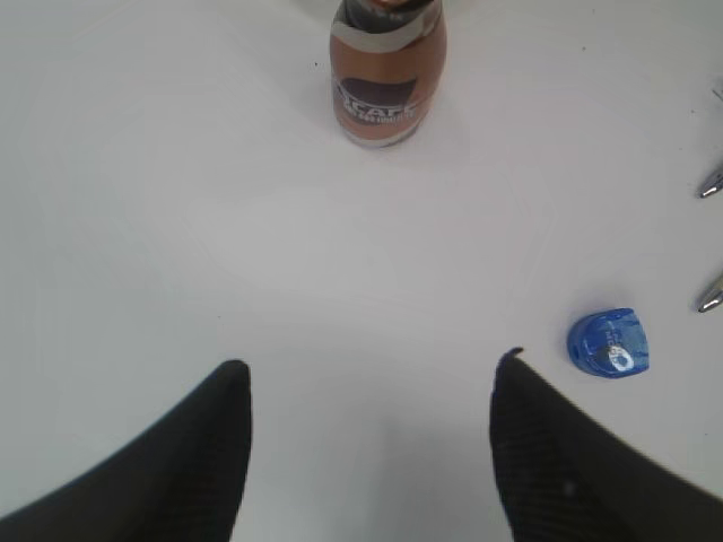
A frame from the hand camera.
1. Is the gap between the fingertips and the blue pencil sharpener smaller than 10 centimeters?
no
